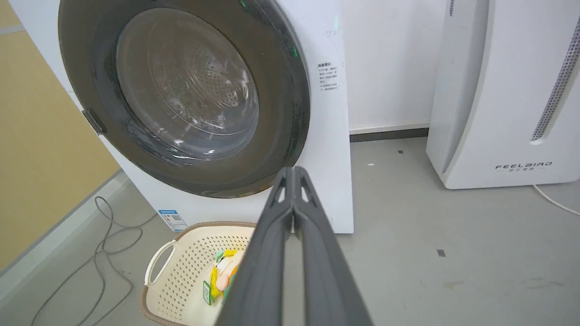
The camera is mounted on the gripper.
Input: Say the depth of point column 77, row 163. Roughly is fine.
Output: ~965 millimetres
Input: Depth reading at point column 39, row 167? Roughly is fine.
Output: ~837 millimetres
Input: At what distance from the camera does point column 413, row 174 appear? Roughly is fine.
Output: ~799 millimetres
Input: Compute the depth of point column 52, row 90 in camera coordinates. Roughly is fine.
Output: ~879 millimetres
Input: closer to camera: point column 387, row 55 or point column 433, row 309?
Output: point column 433, row 309
